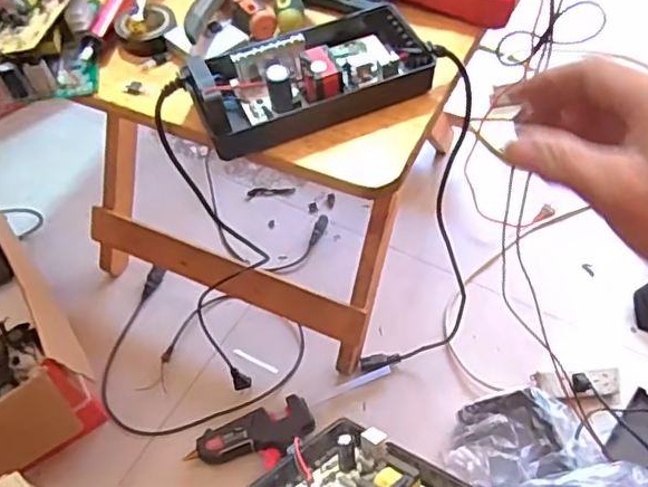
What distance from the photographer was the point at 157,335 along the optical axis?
0.994 m

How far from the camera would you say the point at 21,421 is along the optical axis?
0.729 meters

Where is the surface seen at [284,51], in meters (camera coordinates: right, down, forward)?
(-0.028, -0.144, 0.481)

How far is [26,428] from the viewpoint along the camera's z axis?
73.3 cm

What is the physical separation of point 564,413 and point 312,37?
61.0cm

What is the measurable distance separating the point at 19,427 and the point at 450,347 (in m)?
0.575

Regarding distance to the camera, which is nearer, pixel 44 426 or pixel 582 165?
pixel 582 165

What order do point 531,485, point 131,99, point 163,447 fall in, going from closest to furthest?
point 131,99, point 531,485, point 163,447

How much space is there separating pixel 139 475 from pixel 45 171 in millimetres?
665

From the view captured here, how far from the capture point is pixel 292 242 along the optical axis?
1078mm

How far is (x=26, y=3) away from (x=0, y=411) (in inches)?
17.02

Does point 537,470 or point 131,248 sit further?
point 131,248

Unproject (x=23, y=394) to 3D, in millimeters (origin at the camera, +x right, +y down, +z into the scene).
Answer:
(-336, 172, 739)

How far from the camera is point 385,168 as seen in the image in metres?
0.457

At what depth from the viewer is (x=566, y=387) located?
2.763ft

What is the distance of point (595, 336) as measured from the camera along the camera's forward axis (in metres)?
0.922

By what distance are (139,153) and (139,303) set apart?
0.782 ft

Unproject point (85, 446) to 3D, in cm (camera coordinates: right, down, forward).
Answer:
(-33.5, 28.9, 91.6)

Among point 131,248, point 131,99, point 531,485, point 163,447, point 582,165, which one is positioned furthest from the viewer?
point 131,248

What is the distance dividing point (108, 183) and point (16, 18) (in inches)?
20.15

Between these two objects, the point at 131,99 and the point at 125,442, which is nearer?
the point at 131,99

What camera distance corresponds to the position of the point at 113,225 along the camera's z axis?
1013 millimetres

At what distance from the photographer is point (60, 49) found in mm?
543
